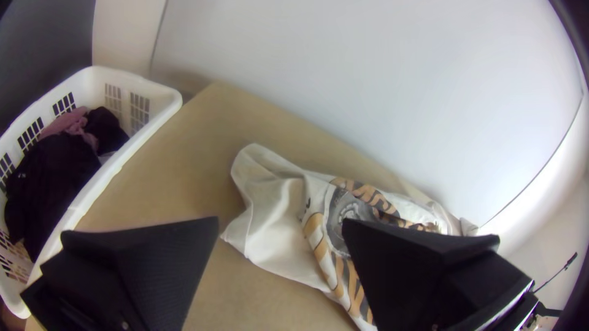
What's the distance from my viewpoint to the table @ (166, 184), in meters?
around 0.289 meters

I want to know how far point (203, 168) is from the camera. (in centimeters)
around 33.7 centimeters

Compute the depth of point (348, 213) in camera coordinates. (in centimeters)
around 35.9 centimeters

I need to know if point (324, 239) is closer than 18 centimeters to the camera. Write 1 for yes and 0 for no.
0

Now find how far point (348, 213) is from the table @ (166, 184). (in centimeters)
around 30.9 centimeters

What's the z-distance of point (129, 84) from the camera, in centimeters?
around 40.6 centimeters

